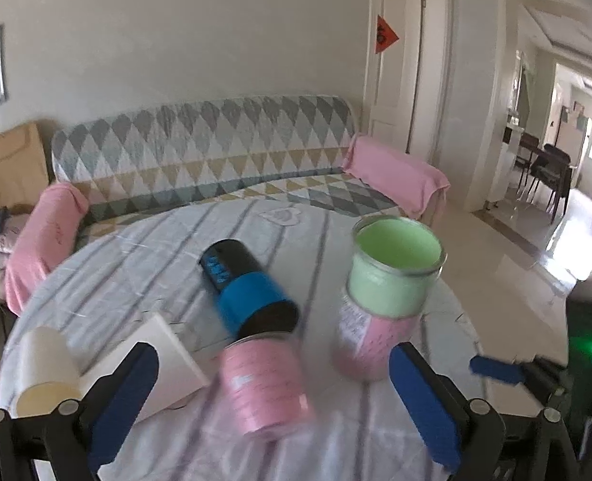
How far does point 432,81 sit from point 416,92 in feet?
0.699

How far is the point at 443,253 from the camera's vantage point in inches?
7.08

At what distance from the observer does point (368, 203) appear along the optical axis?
1.296 meters

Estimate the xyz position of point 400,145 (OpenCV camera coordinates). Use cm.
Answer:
(101.5, -92.2, 262.5)

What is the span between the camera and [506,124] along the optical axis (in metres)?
1.960

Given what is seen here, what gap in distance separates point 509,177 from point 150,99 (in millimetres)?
3135

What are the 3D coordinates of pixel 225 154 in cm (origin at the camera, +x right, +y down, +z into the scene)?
(-31.9, -40.6, 130.6)

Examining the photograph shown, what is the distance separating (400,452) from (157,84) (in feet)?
5.038

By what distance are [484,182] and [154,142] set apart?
2582mm

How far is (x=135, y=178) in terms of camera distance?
1.132m

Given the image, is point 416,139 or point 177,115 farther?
point 416,139

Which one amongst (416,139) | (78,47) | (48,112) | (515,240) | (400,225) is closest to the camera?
(400,225)

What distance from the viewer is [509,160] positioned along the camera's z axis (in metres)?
2.239

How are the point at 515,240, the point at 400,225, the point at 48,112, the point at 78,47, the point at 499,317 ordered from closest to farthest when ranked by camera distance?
1. the point at 400,225
2. the point at 78,47
3. the point at 48,112
4. the point at 499,317
5. the point at 515,240

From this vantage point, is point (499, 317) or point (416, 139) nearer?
point (499, 317)

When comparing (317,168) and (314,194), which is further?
(317,168)

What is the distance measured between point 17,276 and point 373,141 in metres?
1.682

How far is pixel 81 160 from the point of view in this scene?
988 millimetres

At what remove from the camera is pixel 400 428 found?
7.61 inches

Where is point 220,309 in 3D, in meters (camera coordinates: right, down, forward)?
(-0.068, 0.062, 0.253)

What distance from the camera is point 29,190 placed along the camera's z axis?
93.9cm

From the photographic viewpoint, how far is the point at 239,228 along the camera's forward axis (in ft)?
1.402

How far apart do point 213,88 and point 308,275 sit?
1329 mm
